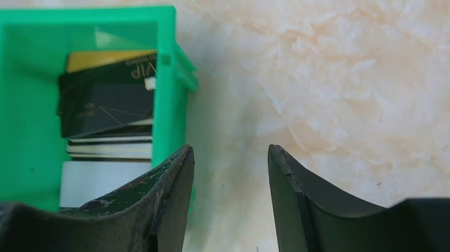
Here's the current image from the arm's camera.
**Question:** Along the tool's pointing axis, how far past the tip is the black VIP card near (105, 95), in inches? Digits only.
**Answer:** 2.7

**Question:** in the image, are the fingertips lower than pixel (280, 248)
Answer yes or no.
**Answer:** no

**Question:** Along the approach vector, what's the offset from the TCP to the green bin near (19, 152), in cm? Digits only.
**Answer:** 2.0

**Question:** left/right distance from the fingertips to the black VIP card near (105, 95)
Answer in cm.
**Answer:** 9.8 to the left

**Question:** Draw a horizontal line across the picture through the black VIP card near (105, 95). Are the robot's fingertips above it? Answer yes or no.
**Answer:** no

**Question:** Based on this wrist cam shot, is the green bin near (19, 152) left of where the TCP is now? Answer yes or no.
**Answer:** yes

